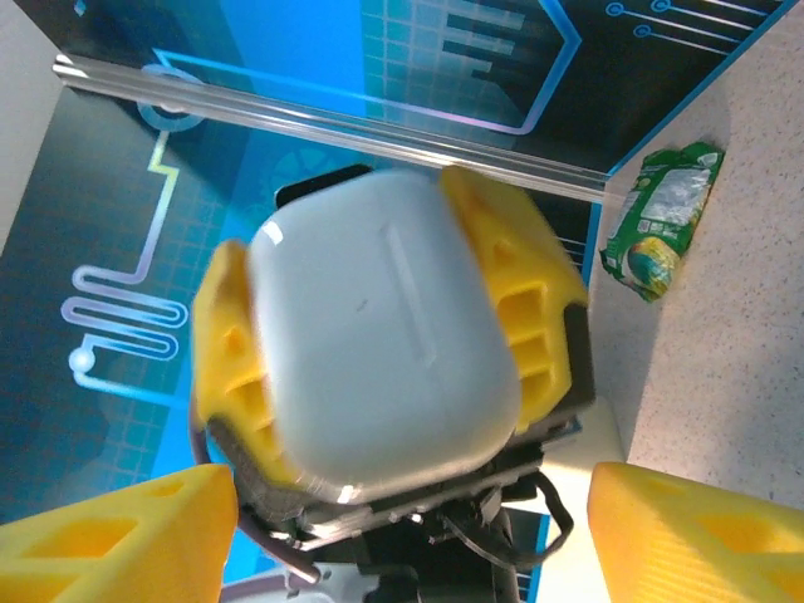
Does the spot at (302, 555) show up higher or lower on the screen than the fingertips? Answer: Lower.
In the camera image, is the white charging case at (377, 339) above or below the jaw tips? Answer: Above.
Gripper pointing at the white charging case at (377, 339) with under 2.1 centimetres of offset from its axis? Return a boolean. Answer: False
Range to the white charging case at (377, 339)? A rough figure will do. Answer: 8 centimetres.
